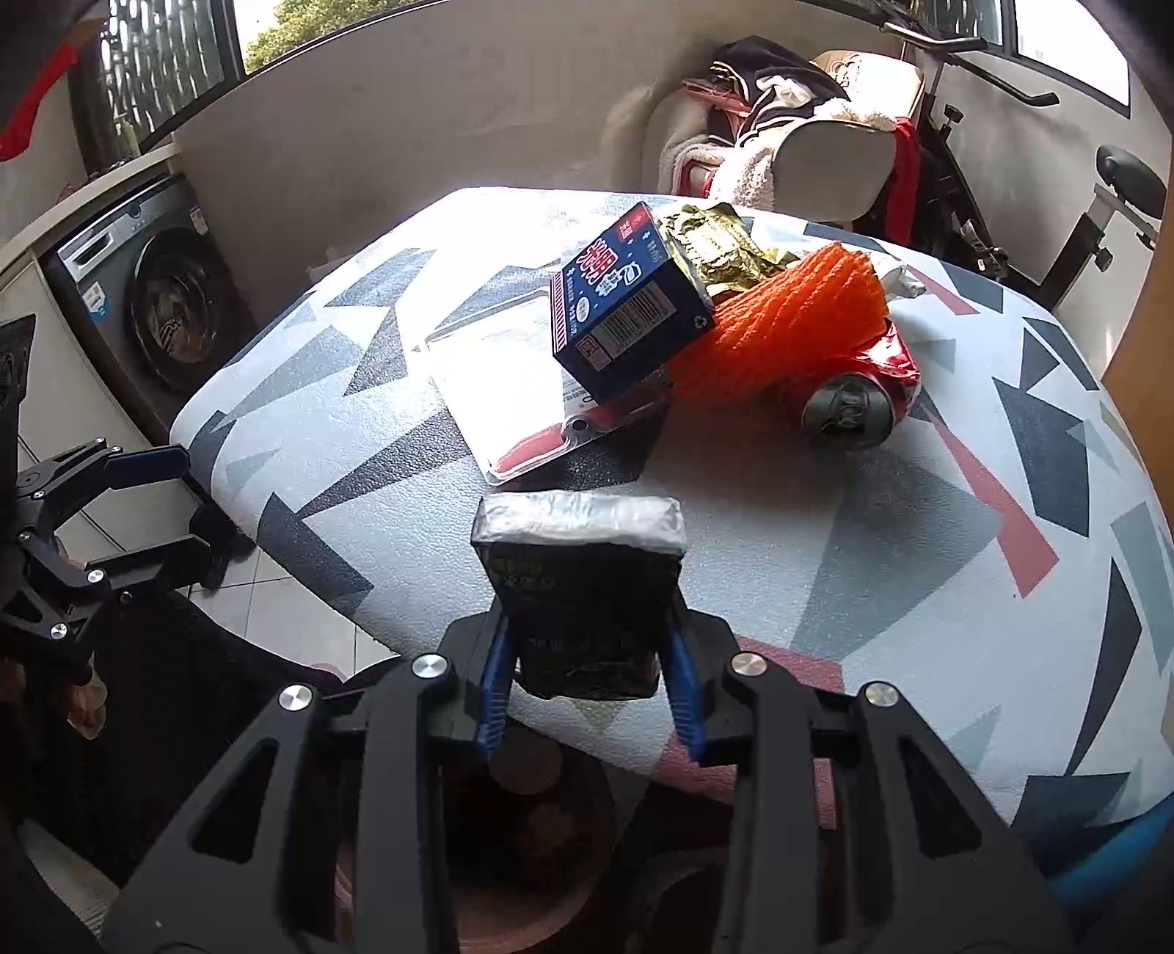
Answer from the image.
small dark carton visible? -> Yes.
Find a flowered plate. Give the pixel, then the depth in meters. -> I can't find the flowered plate in this picture.
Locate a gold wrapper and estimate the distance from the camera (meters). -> [716, 243], 0.259m
